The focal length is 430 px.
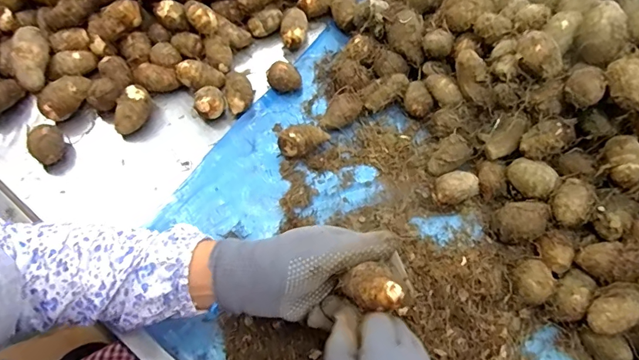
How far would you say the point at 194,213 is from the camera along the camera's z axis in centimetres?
46.4

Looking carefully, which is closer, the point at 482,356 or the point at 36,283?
the point at 36,283

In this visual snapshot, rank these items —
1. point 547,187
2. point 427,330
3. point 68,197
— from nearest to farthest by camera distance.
point 427,330, point 547,187, point 68,197

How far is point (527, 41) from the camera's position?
0.405m

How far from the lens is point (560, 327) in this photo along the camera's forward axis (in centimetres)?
41.2

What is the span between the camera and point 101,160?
514 millimetres

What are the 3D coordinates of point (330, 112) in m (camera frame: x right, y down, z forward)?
(0.013, -0.079, 0.499)

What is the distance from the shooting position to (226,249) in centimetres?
32.7

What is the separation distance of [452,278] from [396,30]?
11.64 inches

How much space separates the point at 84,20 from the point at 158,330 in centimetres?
39.9

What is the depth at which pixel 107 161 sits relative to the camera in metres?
0.512

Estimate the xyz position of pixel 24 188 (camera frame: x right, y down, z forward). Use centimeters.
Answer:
(-33.2, 0.9, 48.8)

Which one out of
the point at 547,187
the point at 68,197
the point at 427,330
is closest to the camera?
the point at 427,330

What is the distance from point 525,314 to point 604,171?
157mm

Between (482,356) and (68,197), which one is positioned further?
(68,197)

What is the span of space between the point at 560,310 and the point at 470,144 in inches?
7.49

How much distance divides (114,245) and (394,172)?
0.972 feet

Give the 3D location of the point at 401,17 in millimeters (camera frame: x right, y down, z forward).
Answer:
(98, -194, 509)

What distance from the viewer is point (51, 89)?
20.06 inches

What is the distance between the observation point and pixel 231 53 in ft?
1.800

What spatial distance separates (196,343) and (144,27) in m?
0.399

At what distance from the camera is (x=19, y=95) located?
1.711 feet

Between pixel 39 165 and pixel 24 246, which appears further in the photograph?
pixel 39 165
